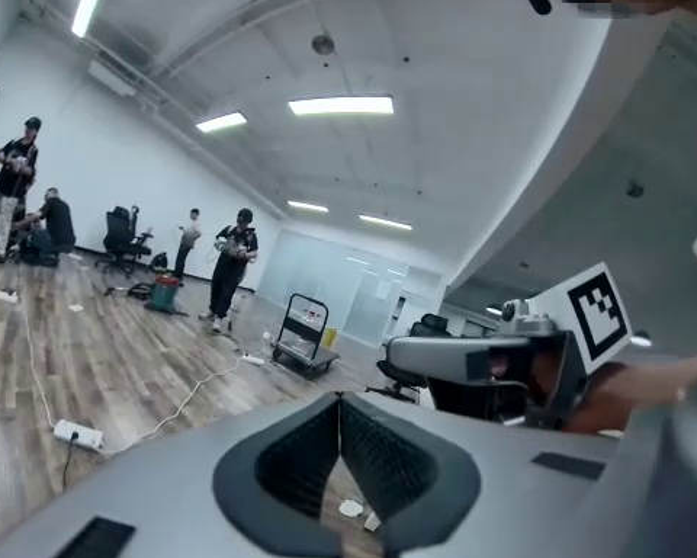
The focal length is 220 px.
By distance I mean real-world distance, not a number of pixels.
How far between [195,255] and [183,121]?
10.296ft

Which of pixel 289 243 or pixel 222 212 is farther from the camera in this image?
pixel 289 243

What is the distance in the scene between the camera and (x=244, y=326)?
10.574 feet

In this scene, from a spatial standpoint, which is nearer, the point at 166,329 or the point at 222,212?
the point at 166,329

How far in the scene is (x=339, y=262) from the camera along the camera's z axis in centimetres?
621.6

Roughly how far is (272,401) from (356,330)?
426.9cm

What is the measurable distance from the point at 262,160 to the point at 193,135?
197.5cm

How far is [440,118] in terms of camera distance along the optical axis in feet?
8.41

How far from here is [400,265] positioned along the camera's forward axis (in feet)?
18.91

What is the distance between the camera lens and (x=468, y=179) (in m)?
3.49

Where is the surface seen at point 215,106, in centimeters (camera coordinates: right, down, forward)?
(-265.5, -356.9, 337.4)

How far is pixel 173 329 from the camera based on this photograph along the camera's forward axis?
1.97 metres

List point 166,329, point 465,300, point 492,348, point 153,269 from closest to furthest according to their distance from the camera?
point 492,348, point 166,329, point 153,269, point 465,300

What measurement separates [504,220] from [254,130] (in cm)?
493.5

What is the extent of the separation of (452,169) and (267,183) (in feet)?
15.42

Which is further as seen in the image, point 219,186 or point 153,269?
point 219,186

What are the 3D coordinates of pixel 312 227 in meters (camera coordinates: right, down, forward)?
(-1.113, -1.639, 6.770)

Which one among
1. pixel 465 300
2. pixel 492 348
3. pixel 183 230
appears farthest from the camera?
pixel 465 300

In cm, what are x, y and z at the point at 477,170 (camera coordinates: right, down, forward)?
(214.7, -180.1, 319.5)

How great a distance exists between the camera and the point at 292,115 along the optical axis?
3.40m

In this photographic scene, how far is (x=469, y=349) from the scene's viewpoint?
141 millimetres

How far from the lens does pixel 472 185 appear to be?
11.706 ft

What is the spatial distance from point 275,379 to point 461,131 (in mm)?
3917
